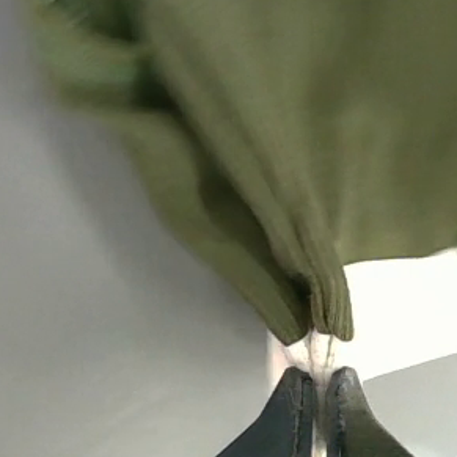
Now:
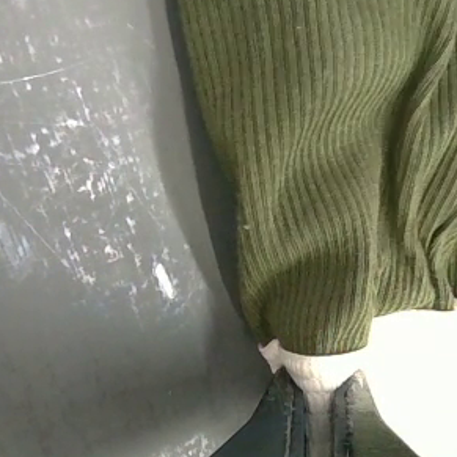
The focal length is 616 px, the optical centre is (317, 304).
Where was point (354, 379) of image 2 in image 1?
moved
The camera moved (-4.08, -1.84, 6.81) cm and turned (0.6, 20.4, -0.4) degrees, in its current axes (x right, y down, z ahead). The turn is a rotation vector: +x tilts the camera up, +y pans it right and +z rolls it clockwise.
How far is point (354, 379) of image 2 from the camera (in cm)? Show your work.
In image 1: it moved, so can't triangulate
Depth by eye: about 13.2 cm
